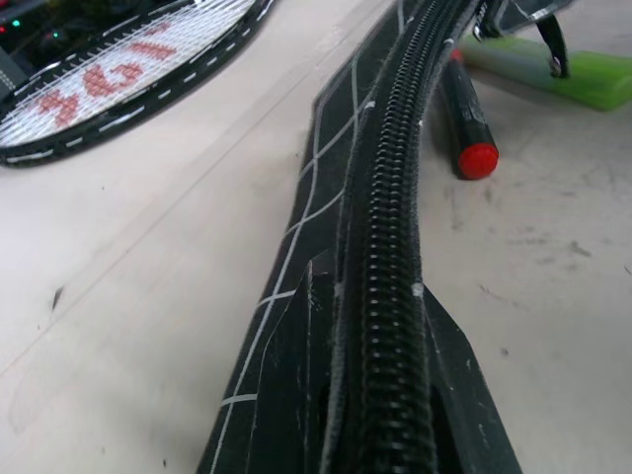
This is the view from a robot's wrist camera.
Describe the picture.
A black zippered item with white grid lines lies across a pale, scuffed surface, with a strung racket on the left and a red-ended black marker and a green object on the right.
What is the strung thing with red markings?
It is a racket with a black frame and white strings.
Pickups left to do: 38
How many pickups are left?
38 pickups
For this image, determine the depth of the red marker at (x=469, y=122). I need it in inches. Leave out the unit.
7.3
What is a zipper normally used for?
It is used to open and close things like bags, cases or clothes.
